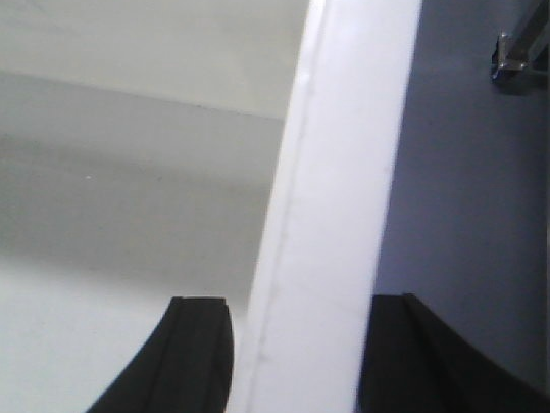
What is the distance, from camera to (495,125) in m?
1.23

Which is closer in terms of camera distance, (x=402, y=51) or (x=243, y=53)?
(x=402, y=51)

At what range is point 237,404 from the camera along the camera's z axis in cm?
8.1

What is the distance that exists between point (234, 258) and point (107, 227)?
0.254ft

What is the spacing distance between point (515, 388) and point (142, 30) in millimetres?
235

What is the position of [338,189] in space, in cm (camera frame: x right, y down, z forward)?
(1.1, -0.3, 9.0)

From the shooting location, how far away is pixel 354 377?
81mm

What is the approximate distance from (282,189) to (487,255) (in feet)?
3.83

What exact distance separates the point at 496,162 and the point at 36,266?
44.79 inches

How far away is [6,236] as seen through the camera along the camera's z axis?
1.006 feet

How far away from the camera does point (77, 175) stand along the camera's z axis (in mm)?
311

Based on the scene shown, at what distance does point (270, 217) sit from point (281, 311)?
0.02 meters

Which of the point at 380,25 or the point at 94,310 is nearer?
the point at 380,25

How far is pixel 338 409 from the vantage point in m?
0.08

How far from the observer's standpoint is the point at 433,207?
1187 mm

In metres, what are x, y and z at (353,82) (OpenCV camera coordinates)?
(0.015, -0.024, 0.096)

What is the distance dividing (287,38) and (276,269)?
0.590ft

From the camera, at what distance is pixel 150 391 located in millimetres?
80

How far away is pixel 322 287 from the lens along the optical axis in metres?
0.09

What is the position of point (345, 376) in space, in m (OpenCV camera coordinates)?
(0.011, 0.027, 0.081)

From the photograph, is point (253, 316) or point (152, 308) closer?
point (253, 316)
